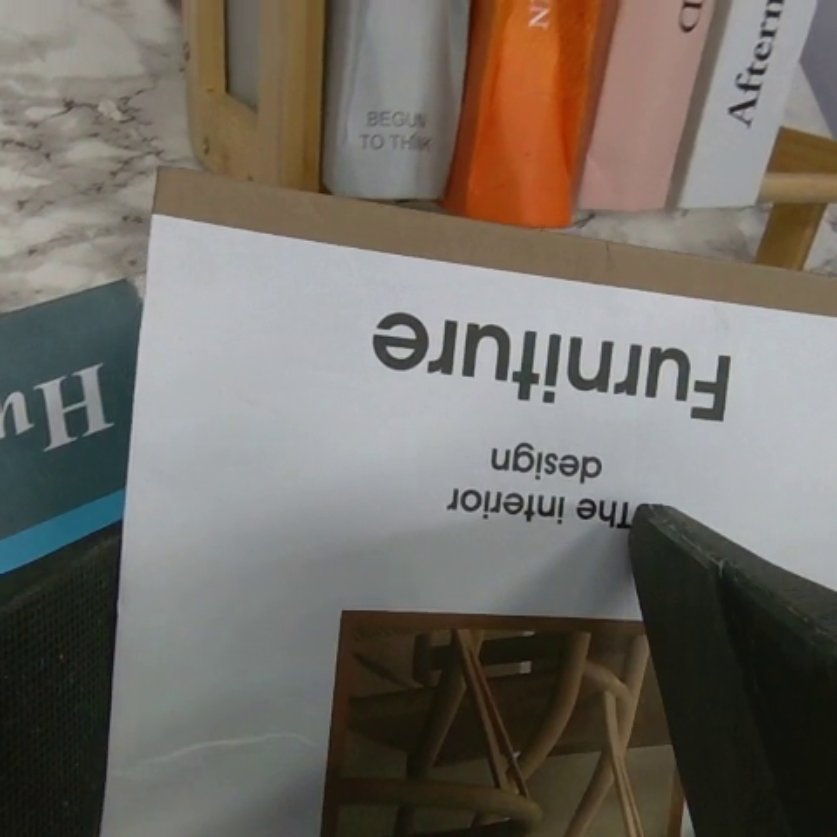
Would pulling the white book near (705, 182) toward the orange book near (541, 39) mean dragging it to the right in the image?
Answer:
No
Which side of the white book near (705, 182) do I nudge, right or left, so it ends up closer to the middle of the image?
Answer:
Right
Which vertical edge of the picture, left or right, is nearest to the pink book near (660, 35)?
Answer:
Right
